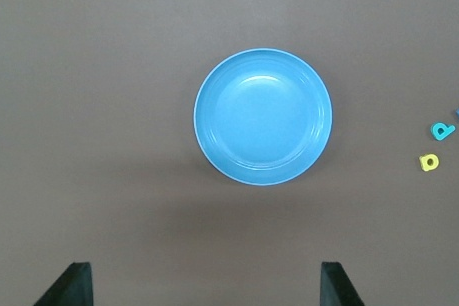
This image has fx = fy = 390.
forward gripper travel left to the blue plate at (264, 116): 41.1 centimetres
the blue plate lateral displacement from the jaws: 5.7 centimetres to the right
the blue plate height off gripper centerline, wrist view: 3.8 centimetres up
